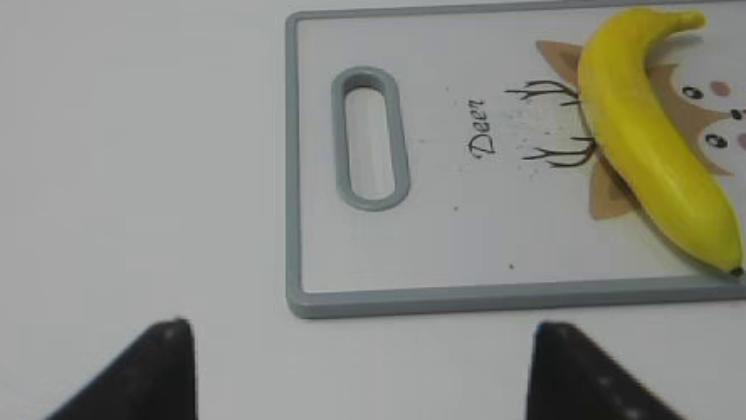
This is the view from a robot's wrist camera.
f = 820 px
<question>hmm, the banana at (634,131)... left of my hand or right?
A) right
B) left</question>
<answer>A</answer>
<question>Tell me how much farther the gripper must advance to line up with the banana at (634,131).
A) 30.5 cm
B) 58.8 cm</question>
<answer>A</answer>
